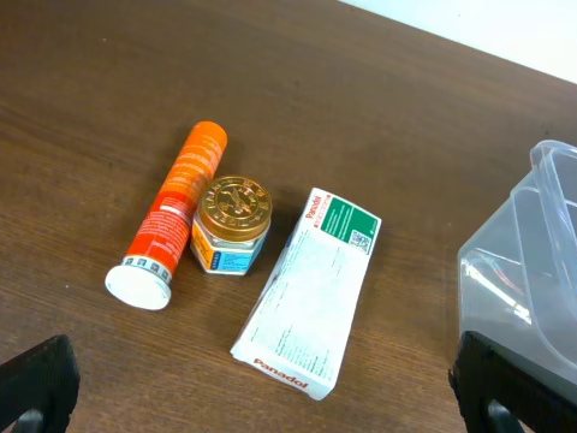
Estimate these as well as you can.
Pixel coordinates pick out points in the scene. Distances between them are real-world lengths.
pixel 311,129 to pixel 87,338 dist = 24.5 centimeters
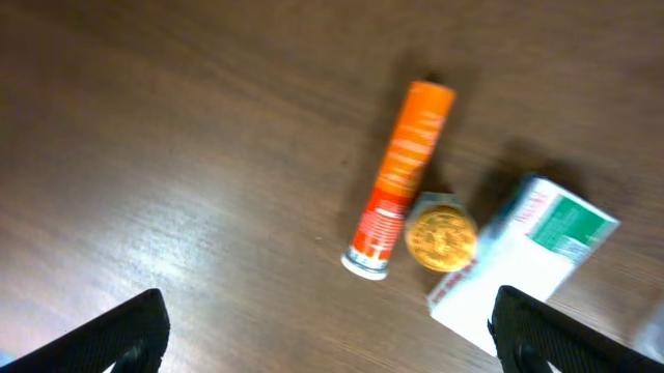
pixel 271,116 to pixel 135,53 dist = 13.0 centimeters
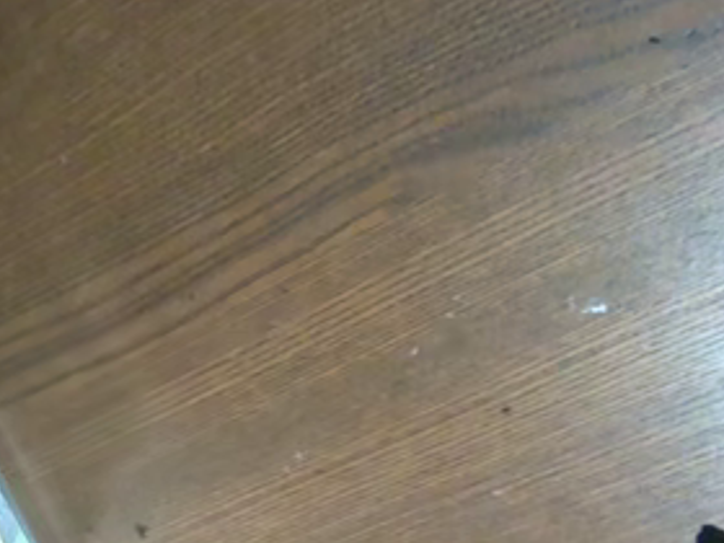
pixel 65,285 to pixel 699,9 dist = 20.9 centimeters
